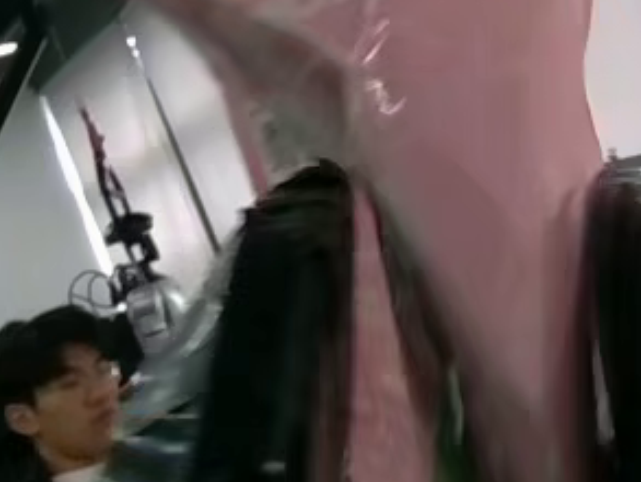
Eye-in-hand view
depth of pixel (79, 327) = 1327 mm
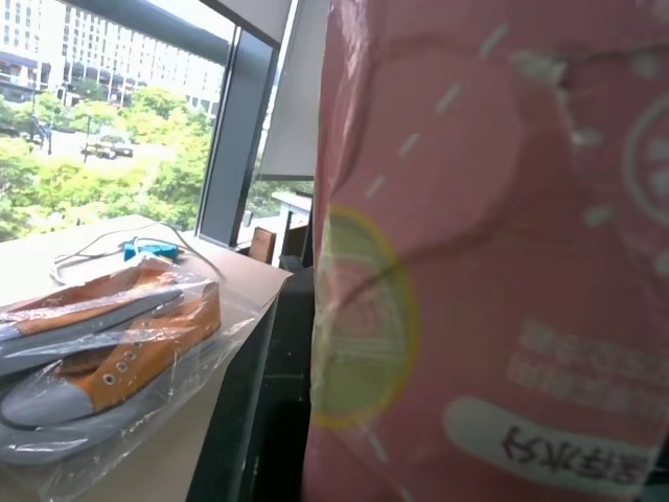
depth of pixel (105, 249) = 642 mm
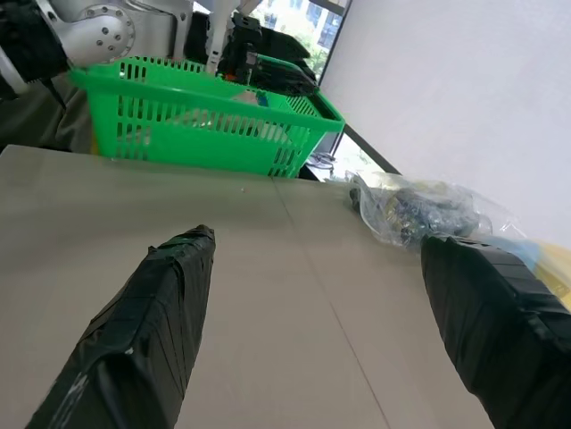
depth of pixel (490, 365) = 68 mm
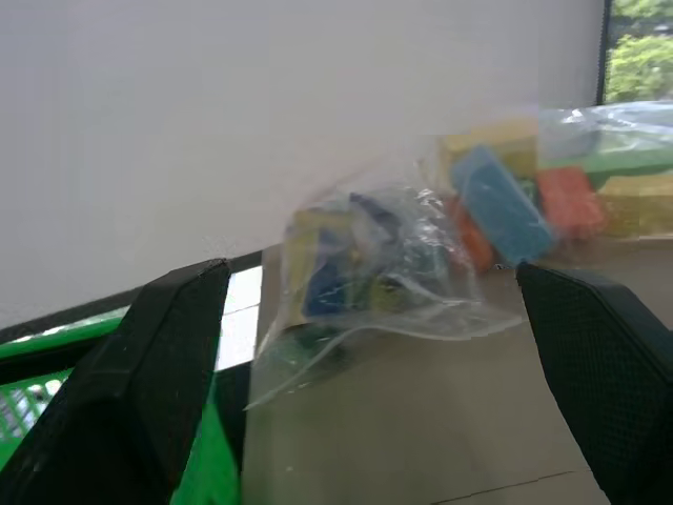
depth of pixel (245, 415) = 325 mm
